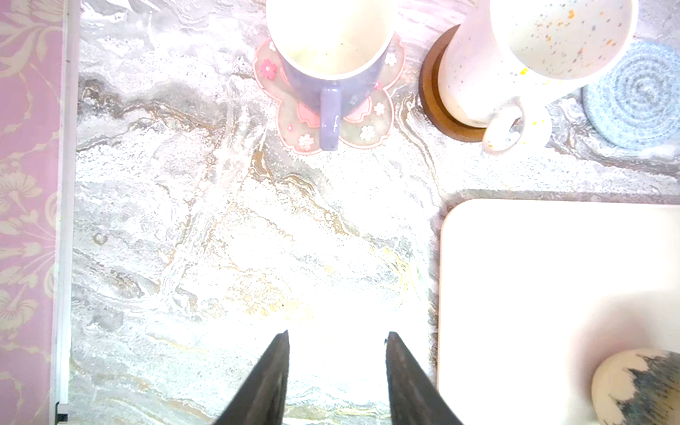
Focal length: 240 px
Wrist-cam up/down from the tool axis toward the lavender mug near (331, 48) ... up
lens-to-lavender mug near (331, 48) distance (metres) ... 0.244
